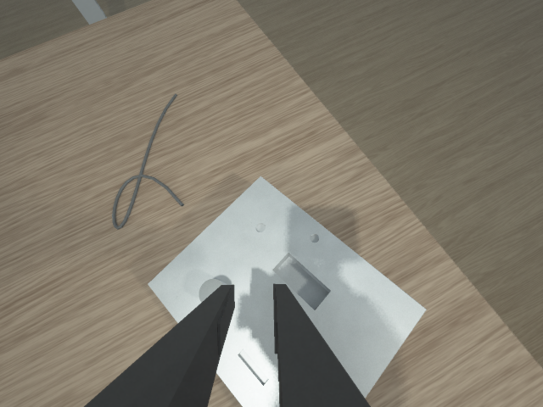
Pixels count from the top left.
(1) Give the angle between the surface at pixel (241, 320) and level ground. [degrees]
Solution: 0°
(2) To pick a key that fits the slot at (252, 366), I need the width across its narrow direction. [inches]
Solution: 0.2 inches
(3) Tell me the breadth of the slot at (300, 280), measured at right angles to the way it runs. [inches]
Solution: 0.8 inches
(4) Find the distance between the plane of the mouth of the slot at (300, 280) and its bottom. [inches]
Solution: 0.7 inches
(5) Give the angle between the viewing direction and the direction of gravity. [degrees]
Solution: 24°
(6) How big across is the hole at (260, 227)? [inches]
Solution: 0.3 inches
